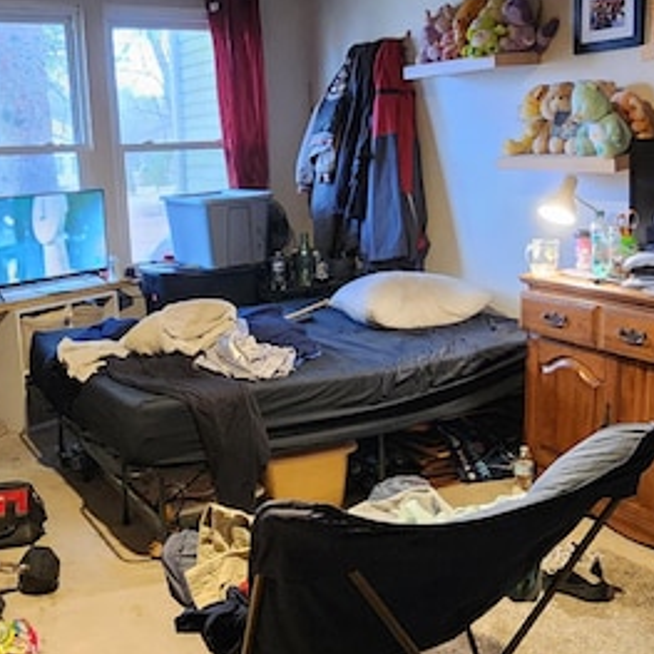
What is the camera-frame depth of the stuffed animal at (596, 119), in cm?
333.2
